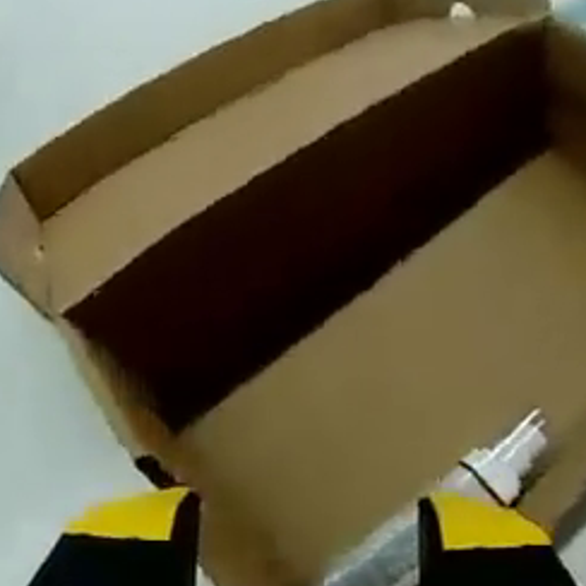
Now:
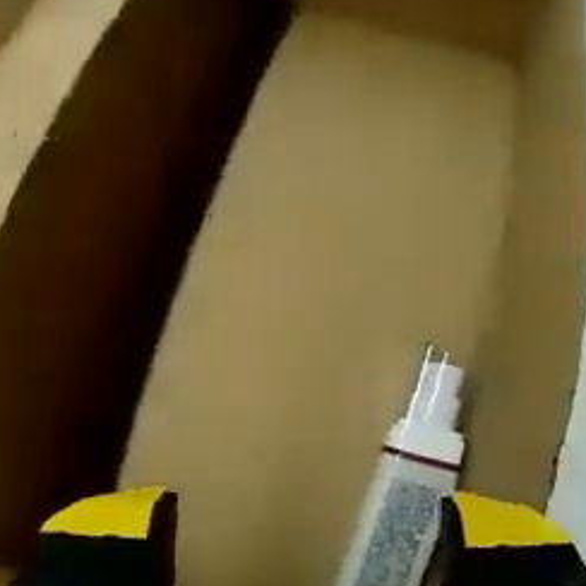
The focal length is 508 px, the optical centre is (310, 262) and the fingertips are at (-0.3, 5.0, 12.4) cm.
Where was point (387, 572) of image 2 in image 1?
[400, 558]
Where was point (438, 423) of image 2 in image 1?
[511, 468]
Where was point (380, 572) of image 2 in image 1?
[395, 555]
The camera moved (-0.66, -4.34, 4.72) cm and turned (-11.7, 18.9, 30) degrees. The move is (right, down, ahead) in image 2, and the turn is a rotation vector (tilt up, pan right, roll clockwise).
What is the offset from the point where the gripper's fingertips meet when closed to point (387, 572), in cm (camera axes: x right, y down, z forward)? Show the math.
Same point in image 1: (400, 558)
Lens distortion: too large to triangulate
Depth by eye: about 14.3 cm
Right of the camera: about 2.5 cm
Down from the camera: about 10.2 cm
Offset = (right, down, depth) - fingertips = (2.5, 10.2, 14.3) - (-0.3, 5.0, 12.4) = (2.8, 5.2, 1.9) cm
Between the fingers? no
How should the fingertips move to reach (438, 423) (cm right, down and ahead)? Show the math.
Same point in image 1: (511, 468)
Lens distortion: noticeable, but triangulation still works here
With the camera's turn undone = (511, 468) rotated by (11.7, -18.9, -30) degrees = (376, 276)
Parallax in y = 276 - 423 = -147 px
Pixels from centre = 276 - 262 = 14 px
Depth = (focal length * move down - pixels from centre * move ahead) / parallax = (508 * (-4.34) - 14 * 4.72) / (-147) = (-2204.72 - 66.08) / (-147) = -2270.8 / (-147) = 15.4 cm
Right of the camera: about 4.1 cm
Down from the camera: about 5.2 cm
Offset = (right, down, depth) - fingertips = (4.1, 5.2, 15.4) - (-0.3, 5.0, 12.4) = (4.4, 0.2, 3.0) cm
Between the fingers? no
